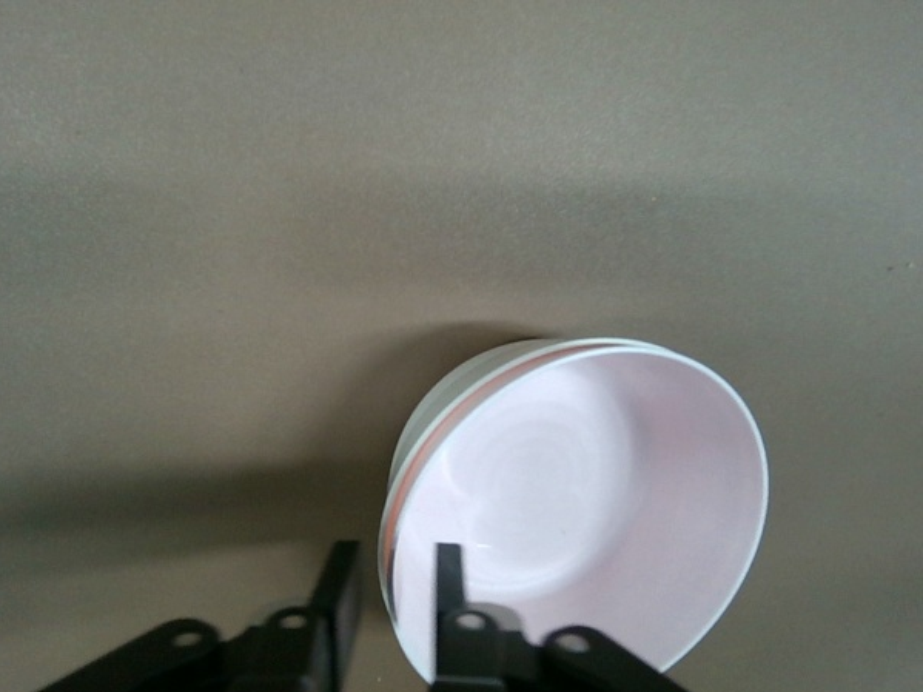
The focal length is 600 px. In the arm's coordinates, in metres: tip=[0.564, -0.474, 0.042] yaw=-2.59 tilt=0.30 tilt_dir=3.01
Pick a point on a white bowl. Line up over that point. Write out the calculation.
White bowl: at (592, 469)
Going straight down, the gripper lands at: (397, 602)
Offset right in the image ≈ 0.073 m
Offset up in the image ≈ 0.019 m
Image right, in the arm's axes = (cos(yaw), sin(yaw)) = (cos(-2.59), sin(-2.59)) = (-0.852, -0.524)
Image up, in the arm's axes = (-sin(yaw), cos(yaw)) = (0.524, -0.852)
Move = offset right · image right + offset up · image up = 0.073 · (-0.852, -0.524) + 0.019 · (0.524, -0.852) = (-0.052, -0.054) m
New position = tip + move = (0.564, -0.474) + (-0.052, -0.054) = (0.512, -0.528) m
Length of the move = √((-0.052)² + (-0.054)²) = 0.075 m
Lined up before moving (within 0.02 m)? 0.075 ≥ 0.02, so no
